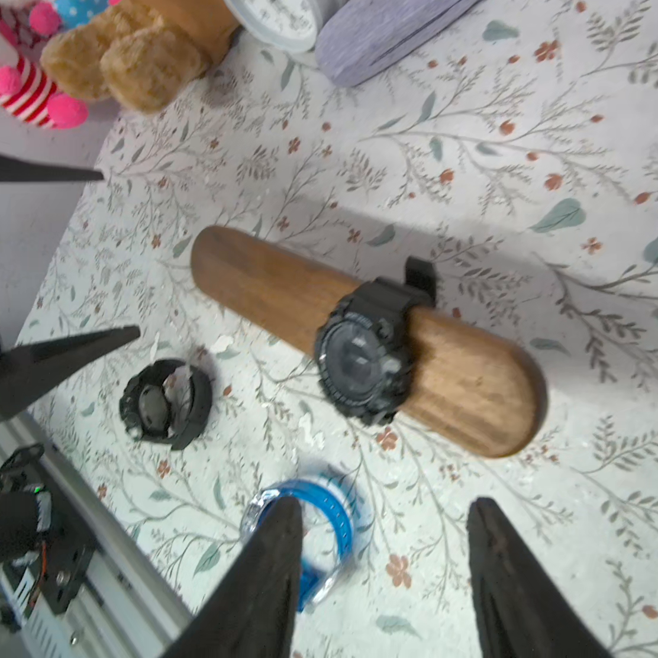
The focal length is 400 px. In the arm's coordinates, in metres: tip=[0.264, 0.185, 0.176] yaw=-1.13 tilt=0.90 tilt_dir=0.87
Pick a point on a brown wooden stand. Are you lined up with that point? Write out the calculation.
Brown wooden stand: pixel (478, 397)
Where the gripper would land if lowered vertically: (516, 477)
Error right in the image: about 0.002 m
Error up in the image: about 0.034 m
Image right, in the arm's axes = (cos(yaw), sin(yaw)) = (cos(-1.13), sin(-1.13)) = (0.427, -0.904)
Image up, in the arm's axes = (-sin(yaw), cos(yaw)) = (0.904, 0.427)
Move = error right * image right + error up * image up = 0.002 * (0.427, -0.904) + 0.034 * (0.904, 0.427) = (0.032, 0.013) m
New position = tip + move = (0.264, 0.185) + (0.032, 0.013) = (0.296, 0.198) m
Distance to move = sqrt(0.032^2 + 0.013^2) = 0.035 m
Lined up (within 0.02 m)? 0.035 >= 0.02, so no
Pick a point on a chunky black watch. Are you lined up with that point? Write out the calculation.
Chunky black watch: pixel (363, 355)
Where the gripper would land if lowered vertically: (516, 477)
Error right in the image: about -0.046 m
Error up in the image: about 0.053 m
Image right, in the arm's axes = (cos(yaw), sin(yaw)) = (cos(-1.13), sin(-1.13)) = (0.427, -0.904)
Image up, in the arm's axes = (-sin(yaw), cos(yaw)) = (0.904, 0.427)
Move = error right * image right + error up * image up = -0.046 * (0.427, -0.904) + 0.053 * (0.904, 0.427) = (0.028, 0.064) m
New position = tip + move = (0.264, 0.185) + (0.028, 0.064) = (0.292, 0.249) m
Distance to move = sqrt(0.028^2 + 0.064^2) = 0.070 m
Lined up (within 0.02 m)? 0.070 >= 0.02, so no
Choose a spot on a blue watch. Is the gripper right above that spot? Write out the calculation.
Blue watch: pixel (316, 491)
Where the gripper would land if lowered vertically: (516, 477)
Error right in the image: about -0.131 m
Error up in the image: about -0.013 m
Image right, in the arm's axes = (cos(yaw), sin(yaw)) = (cos(-1.13), sin(-1.13)) = (0.427, -0.904)
Image up, in the arm's axes = (-sin(yaw), cos(yaw)) = (0.904, 0.427)
Move = error right * image right + error up * image up = -0.131 * (0.427, -0.904) + (-0.013) * (0.904, 0.427) = (-0.068, 0.113) m
New position = tip + move = (0.264, 0.185) + (-0.068, 0.113) = (0.196, 0.298) m
Distance to move = sqrt((-0.068)^2 + 0.113^2) = 0.132 m
Lined up (within 0.02 m)? 0.132 >= 0.02, so no
